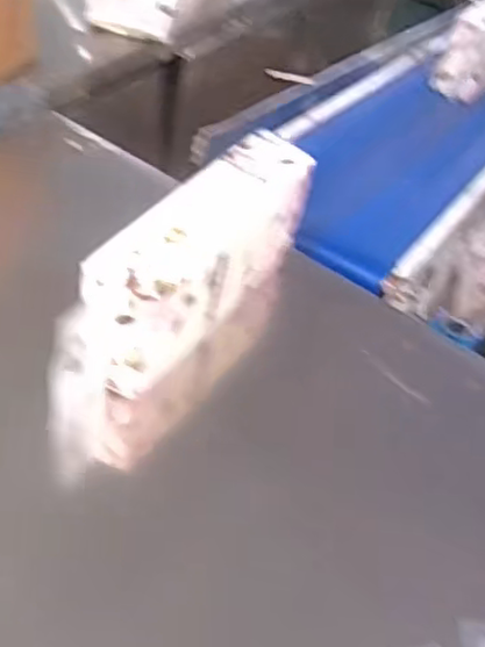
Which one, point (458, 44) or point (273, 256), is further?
point (458, 44)

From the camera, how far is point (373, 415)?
969 mm

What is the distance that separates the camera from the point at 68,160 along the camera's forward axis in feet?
3.788

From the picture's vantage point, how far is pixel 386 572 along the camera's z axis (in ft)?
3.041

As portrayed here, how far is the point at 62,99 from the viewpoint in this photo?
1.286 m

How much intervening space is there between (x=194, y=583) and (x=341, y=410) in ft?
1.023

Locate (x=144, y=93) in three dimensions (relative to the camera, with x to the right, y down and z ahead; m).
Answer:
(-0.194, -0.456, 1.449)

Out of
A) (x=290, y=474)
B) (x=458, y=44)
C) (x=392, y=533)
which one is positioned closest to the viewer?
(x=392, y=533)

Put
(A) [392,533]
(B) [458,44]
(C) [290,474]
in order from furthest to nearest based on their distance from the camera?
1. (B) [458,44]
2. (C) [290,474]
3. (A) [392,533]

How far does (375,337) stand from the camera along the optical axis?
98.2 cm

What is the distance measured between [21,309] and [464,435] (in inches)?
28.38

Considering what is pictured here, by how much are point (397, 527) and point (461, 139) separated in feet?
2.759

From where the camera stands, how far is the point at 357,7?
2326 millimetres

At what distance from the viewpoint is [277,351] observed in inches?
41.63

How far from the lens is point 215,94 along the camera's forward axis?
1567 mm

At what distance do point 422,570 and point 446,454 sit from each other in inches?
5.23

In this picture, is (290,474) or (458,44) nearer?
(290,474)

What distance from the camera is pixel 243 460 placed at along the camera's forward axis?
1061 mm

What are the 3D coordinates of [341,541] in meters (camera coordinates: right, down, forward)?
(0.118, 0.269, 0.971)

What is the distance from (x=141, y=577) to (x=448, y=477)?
36.5cm

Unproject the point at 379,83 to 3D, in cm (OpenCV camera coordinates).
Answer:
(28.8, -51.7, 162.8)

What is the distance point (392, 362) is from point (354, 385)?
0.057 meters
